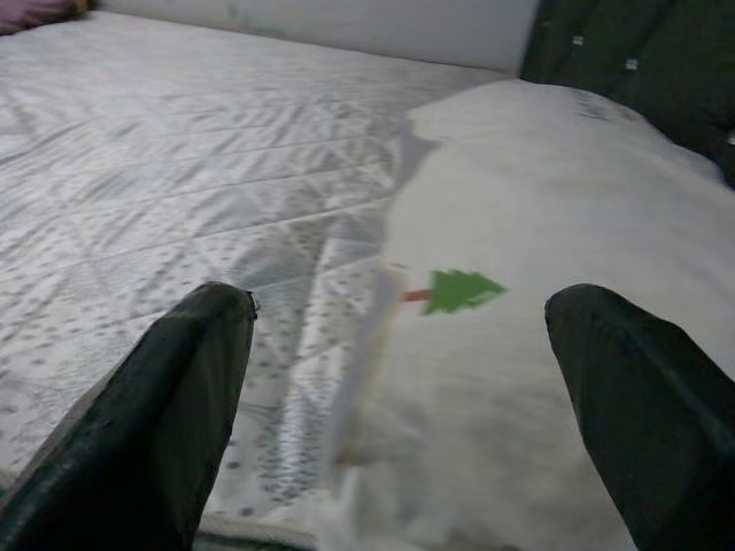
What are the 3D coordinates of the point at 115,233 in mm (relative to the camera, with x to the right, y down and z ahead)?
(-266, -40, 492)

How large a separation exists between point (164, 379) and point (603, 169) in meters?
0.343

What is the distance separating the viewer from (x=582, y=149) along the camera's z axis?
356mm

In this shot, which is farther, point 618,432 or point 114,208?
point 114,208

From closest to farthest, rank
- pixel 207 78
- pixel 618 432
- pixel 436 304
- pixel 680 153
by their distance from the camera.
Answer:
pixel 618 432 → pixel 436 304 → pixel 680 153 → pixel 207 78

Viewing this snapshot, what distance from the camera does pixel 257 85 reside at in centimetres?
97.4

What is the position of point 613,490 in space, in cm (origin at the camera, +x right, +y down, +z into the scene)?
(4.2, 3.8, 8.0)

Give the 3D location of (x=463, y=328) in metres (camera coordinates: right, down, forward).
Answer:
(0.052, 0.031, 0.254)

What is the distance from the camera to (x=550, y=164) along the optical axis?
0.344m

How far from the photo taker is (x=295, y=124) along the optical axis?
2.678ft

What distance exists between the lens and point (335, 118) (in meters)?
0.860

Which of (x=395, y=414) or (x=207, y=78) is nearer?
(x=395, y=414)

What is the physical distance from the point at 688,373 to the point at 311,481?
0.279 m

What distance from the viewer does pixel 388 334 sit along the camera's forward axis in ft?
0.885

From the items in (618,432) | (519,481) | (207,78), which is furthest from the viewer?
(207,78)

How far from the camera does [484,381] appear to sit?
0.238 m

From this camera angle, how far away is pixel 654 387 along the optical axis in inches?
2.70

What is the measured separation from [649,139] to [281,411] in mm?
369

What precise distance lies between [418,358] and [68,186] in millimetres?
516

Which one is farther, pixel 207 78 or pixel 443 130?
pixel 207 78

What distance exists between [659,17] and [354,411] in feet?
2.141

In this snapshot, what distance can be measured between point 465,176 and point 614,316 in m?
0.304

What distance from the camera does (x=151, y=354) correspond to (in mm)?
67
